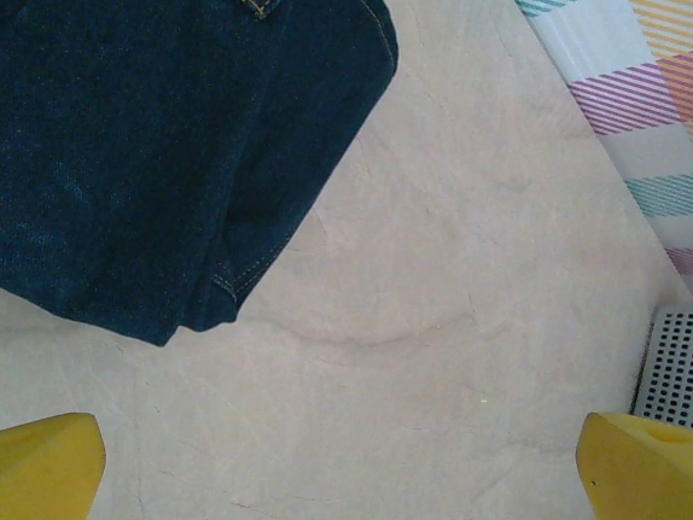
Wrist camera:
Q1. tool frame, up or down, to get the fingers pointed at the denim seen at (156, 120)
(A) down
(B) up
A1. (B) up

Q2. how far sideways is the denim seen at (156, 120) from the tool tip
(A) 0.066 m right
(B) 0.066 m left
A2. (B) 0.066 m left

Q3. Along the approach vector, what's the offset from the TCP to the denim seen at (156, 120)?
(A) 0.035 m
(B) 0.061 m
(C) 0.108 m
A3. (C) 0.108 m

